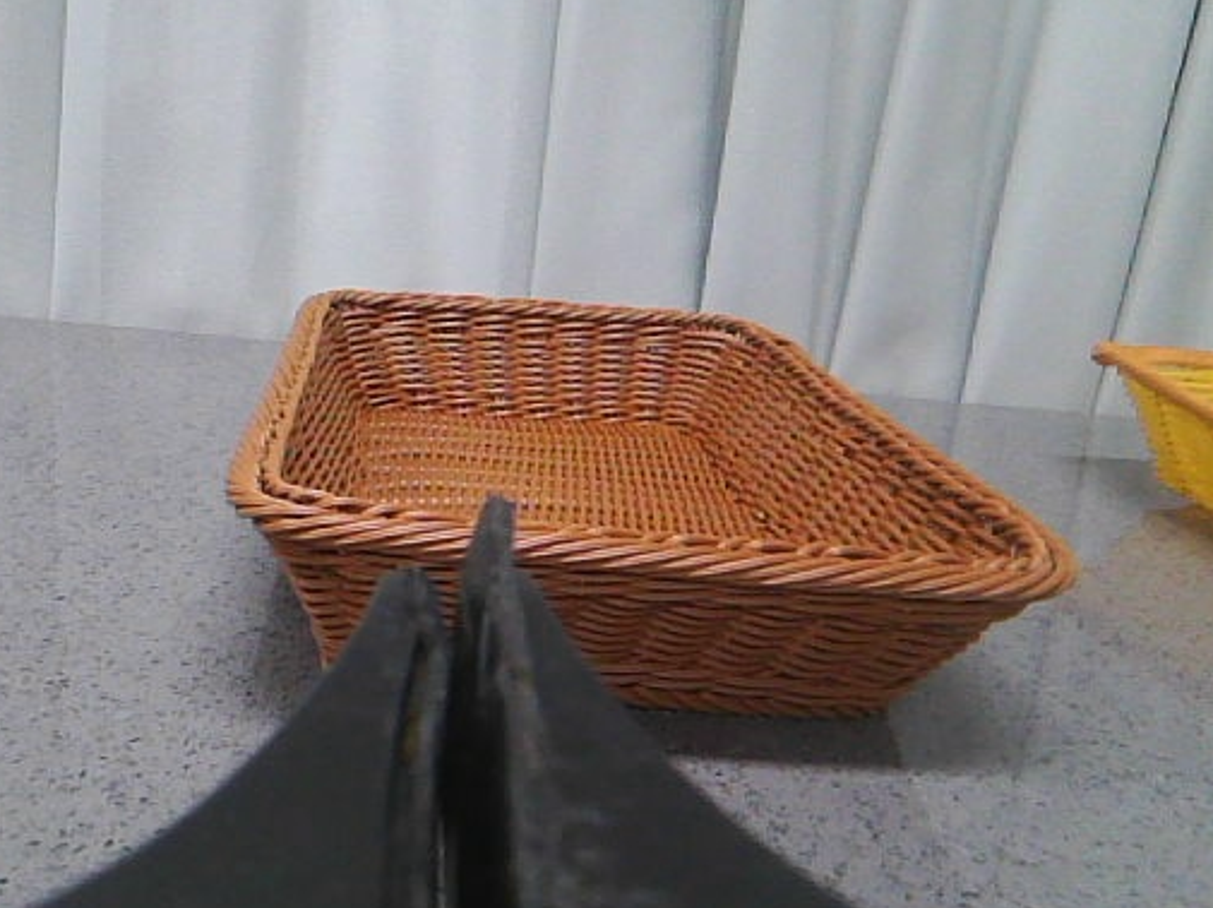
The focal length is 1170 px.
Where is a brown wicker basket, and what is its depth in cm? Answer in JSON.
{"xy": [647, 491], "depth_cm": 51.9}
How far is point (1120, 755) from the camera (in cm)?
36.0
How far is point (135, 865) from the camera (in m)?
0.067
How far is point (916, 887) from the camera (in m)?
0.288
